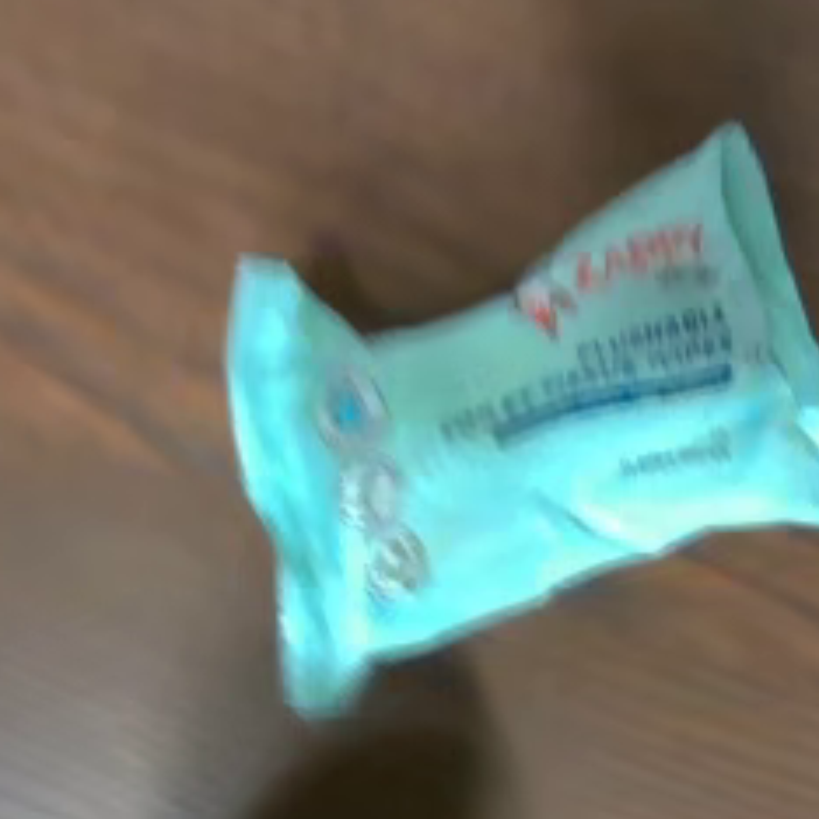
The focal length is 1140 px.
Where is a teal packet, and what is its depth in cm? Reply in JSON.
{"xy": [498, 453], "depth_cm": 21.2}
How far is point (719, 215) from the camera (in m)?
0.22
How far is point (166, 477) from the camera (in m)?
0.24
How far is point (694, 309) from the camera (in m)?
0.21
